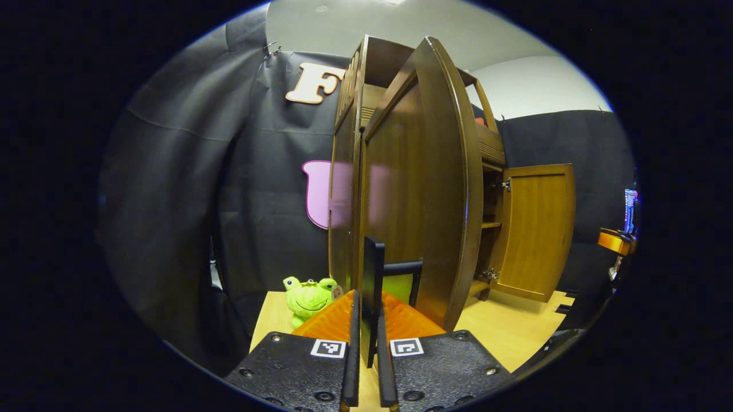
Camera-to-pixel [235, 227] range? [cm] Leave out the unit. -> 49.2
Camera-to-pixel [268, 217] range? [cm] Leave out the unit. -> 56.2
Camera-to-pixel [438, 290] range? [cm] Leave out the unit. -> 8.6
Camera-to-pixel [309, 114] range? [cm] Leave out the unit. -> 61.8
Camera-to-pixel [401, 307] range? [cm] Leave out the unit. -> 10.0
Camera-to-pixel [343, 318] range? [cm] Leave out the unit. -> 9.0
